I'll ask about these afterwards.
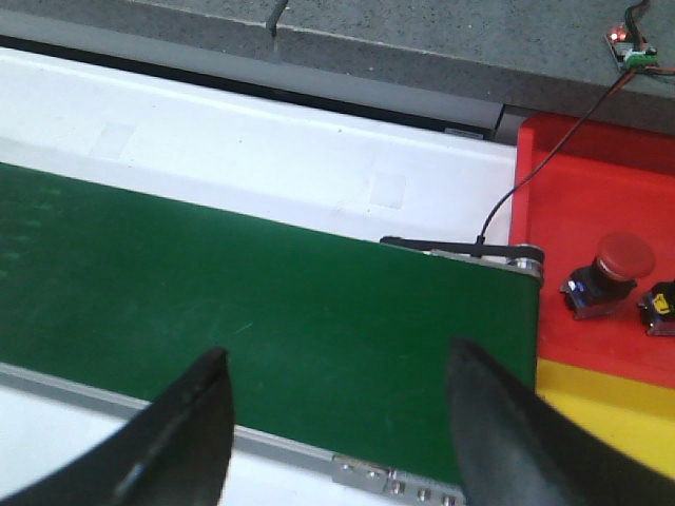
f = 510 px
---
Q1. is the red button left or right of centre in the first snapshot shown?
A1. Right

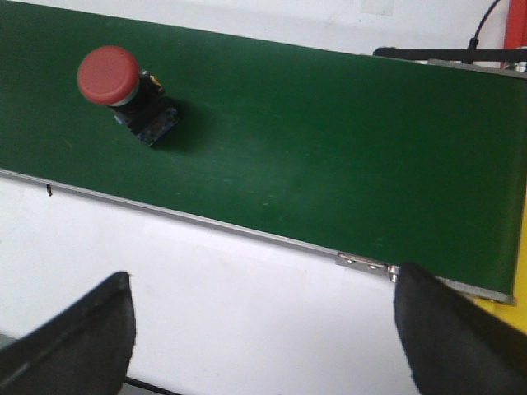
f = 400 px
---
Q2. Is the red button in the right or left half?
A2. Left

